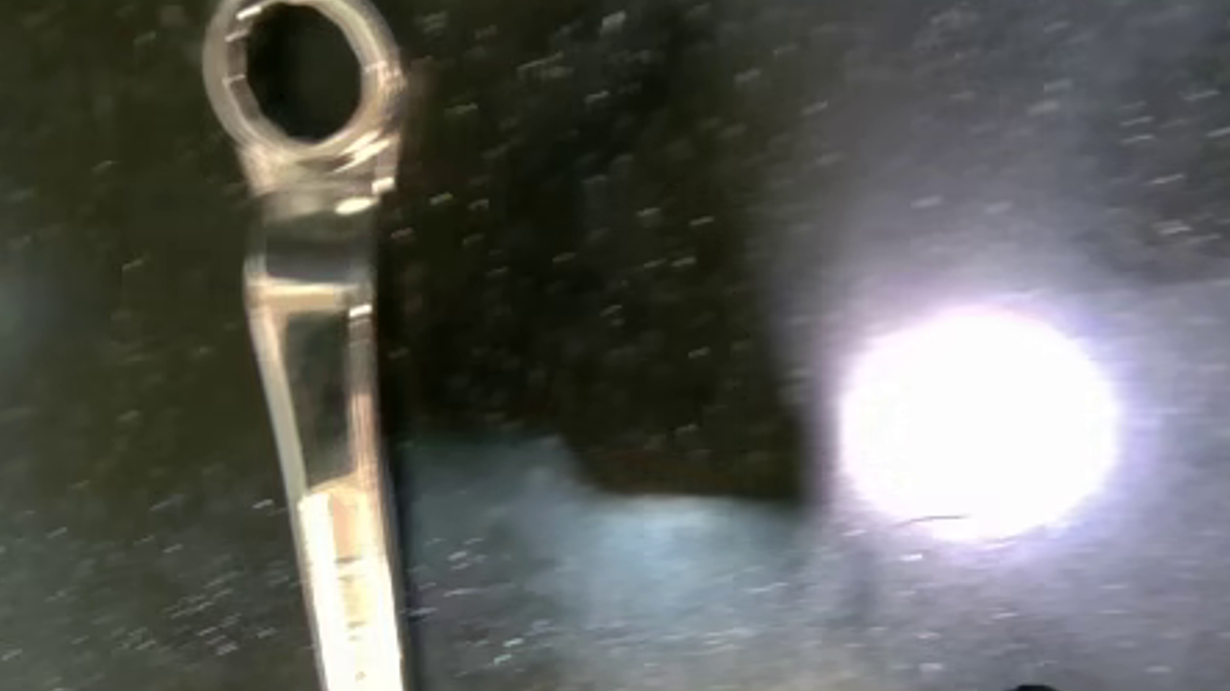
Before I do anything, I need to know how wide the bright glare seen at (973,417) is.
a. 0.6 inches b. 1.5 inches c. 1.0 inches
b.
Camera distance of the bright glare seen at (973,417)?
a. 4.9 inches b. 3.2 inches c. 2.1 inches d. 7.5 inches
a.
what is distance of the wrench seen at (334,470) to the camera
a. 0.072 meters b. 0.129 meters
b.
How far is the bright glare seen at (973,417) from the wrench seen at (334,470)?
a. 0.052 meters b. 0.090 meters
b.
